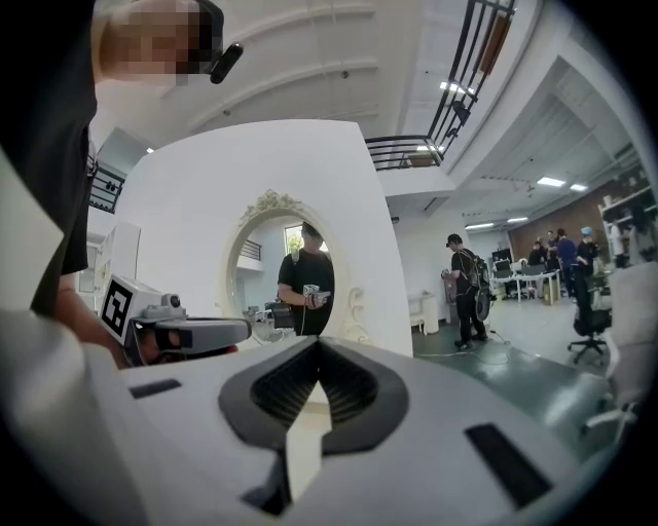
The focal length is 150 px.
Which of the surface at [290, 140] and the surface at [300, 341] is the camera farther from? Return JSON.
Answer: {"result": "surface at [290, 140]"}
Check which of the surface at [356, 320] and the surface at [264, 138] is farther from the camera. Return JSON.
Answer: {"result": "surface at [264, 138]"}
Please compare the surface at [200, 268] and the surface at [409, 325] and say which is nearer to the camera. Return JSON.
Answer: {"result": "surface at [409, 325]"}
what depth is the surface at [325, 149] at
[cm] Return JSON.
Answer: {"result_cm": 66.6}
Measure how far the surface at [200, 268] and the surface at [300, 341] are from each other. [cm] Return JSON.
Answer: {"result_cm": 79.0}
What's the distance between the surface at [409, 325] and the surface at [290, 140], in cm? Return JSON.
Answer: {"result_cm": 104.1}
Between the surface at [264, 138] and the surface at [325, 149], what's the distance, in cm? Return JSON.
Answer: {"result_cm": 40.3}
